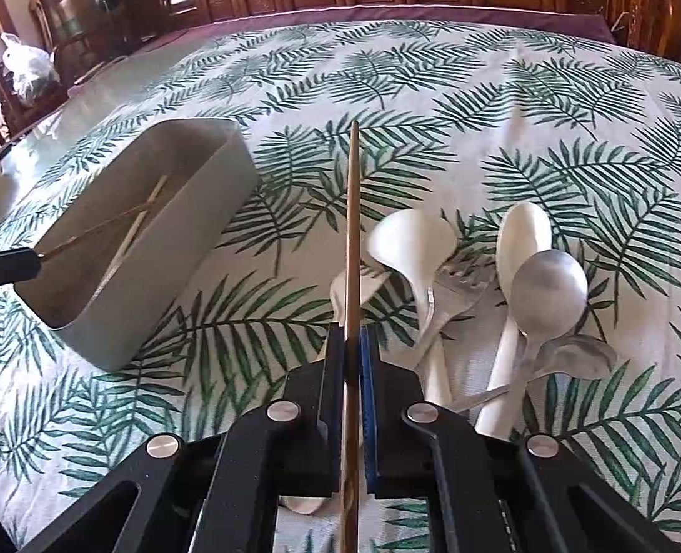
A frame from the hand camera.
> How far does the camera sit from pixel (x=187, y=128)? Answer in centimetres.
30.8
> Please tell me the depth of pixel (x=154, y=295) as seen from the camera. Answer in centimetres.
22.6
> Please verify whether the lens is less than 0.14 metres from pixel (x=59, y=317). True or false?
False
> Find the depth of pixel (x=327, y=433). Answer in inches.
3.0
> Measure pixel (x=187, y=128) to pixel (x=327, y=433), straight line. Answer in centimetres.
31.3
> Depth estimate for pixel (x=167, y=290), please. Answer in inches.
9.3
